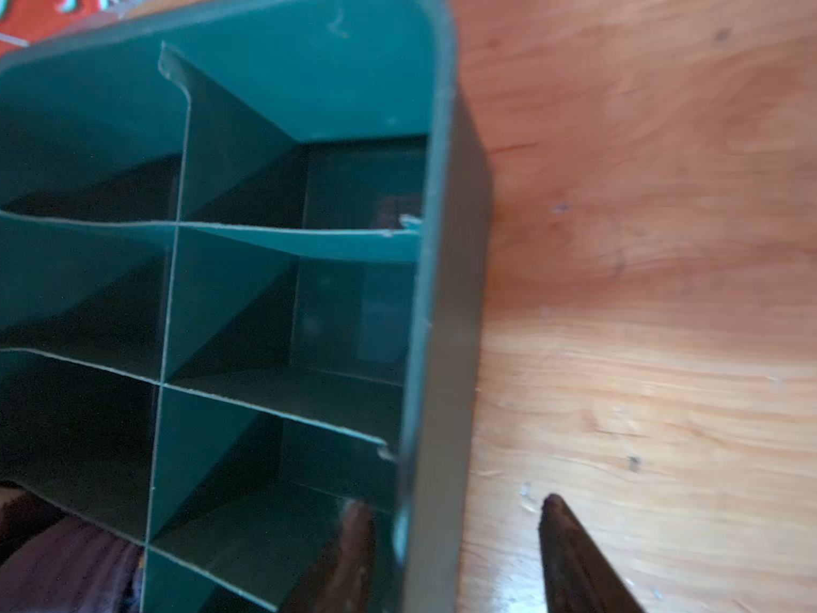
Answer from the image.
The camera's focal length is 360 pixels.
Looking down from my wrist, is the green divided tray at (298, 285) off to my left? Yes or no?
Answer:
yes
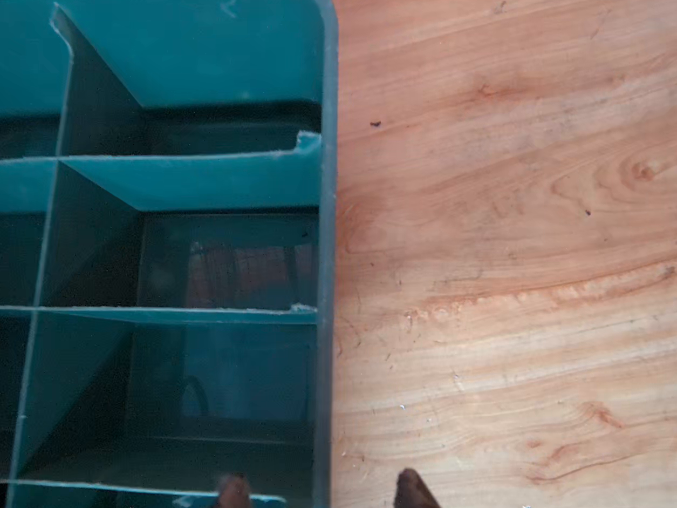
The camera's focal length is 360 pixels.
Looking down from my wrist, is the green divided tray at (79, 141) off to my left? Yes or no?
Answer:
yes
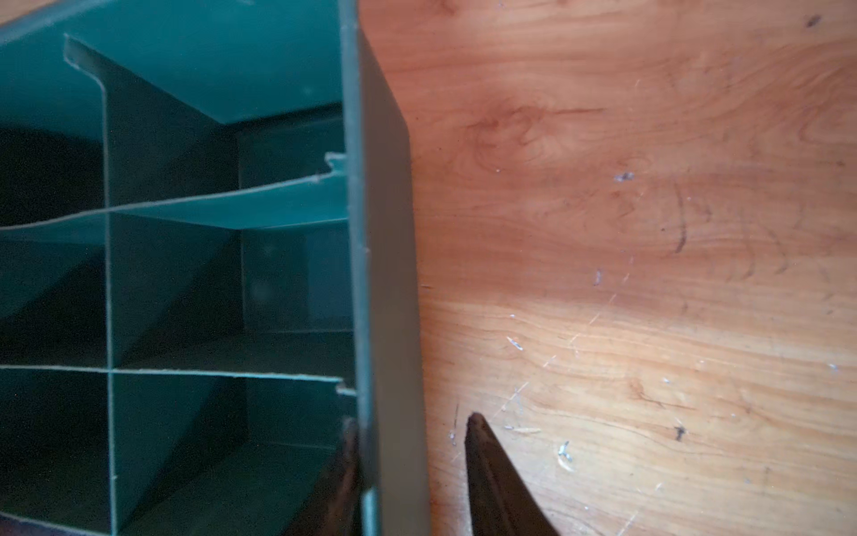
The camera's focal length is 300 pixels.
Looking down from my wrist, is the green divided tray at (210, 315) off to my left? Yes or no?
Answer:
yes
